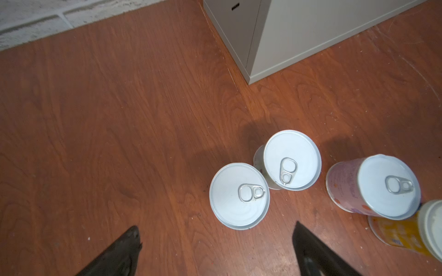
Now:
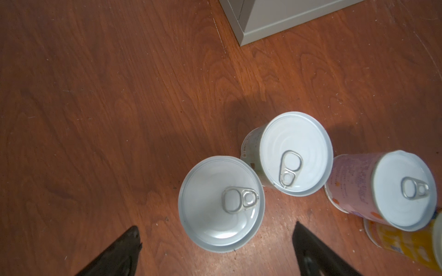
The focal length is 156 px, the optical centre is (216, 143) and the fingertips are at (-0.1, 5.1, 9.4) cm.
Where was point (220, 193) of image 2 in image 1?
[237, 189]
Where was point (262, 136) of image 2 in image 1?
[264, 149]
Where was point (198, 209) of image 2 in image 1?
[223, 200]
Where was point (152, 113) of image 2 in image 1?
[187, 138]
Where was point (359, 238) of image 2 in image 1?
[366, 236]
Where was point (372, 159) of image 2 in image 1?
[358, 162]
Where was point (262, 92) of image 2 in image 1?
[267, 116]
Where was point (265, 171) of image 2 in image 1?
[269, 173]
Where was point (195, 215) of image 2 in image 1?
[221, 204]
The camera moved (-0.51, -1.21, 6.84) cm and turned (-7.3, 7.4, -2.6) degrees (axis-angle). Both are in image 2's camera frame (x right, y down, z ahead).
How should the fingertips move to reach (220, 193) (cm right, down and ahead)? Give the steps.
Match in image 1: (237, 189)
Lens distortion: small
With the camera's turn undone = (237, 189) rotated by (7.3, -7.4, 2.6) degrees = (215, 168)
Parallax in y = 168 − 193 = -25 px
Pixels from centre = 168 − 143 = 25 px
Depth = (focal length × move down − pixels from centre × move ahead) ÷ parallax = (156 × (-1.21) − 25 × 6.84) ÷ (-25) = (-188.76 − 171) ÷ (-25) = -359.76 ÷ (-25) = 14.4 cm
Right of the camera ≈ 0.3 cm
Down from the camera ≈ 4.3 cm
From the fingertips = (right, down, depth) − fingertips = (0.3, 4.3, 14.4) − (-0.1, 5.1, 9.4) = (0.4, -0.8, 5.0) cm
Between the fingers? no
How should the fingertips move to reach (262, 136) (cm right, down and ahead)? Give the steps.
Match in image 1: (264, 149)
Lens distortion: small
With the camera's turn undone = (264, 149) rotated by (7.3, -7.4, 2.6) degrees = (243, 131)
Parallax in x = 243 − 262 = -19 px
Pixels from centre = 243 − 216 = 27 px
Depth = (focal length × move right − pixels from centre × move ahead) ÷ parallax = (156 × (-0.51) − 27 × 6.84) ÷ (-19) = (-79.56 − 184.68) ÷ (-19) = -264.24 ÷ (-19) = 13.9 cm
Right of the camera = (x − centre x) × depth ÷ focal length = (262 − 216) × 13.9 ÷ 156 = 4.1 cm
Down from the camera = (y − centre y) × depth ÷ focal length = (136 − 143) × 13.9 ÷ 156 = -0.6 cm
From the fingertips = (right, down, depth) − fingertips = (4.1, -0.6, 13.9) − (-0.1, 5.1, 9.4) = (4.2, -5.7, 4.5) cm
Between the fingers? no
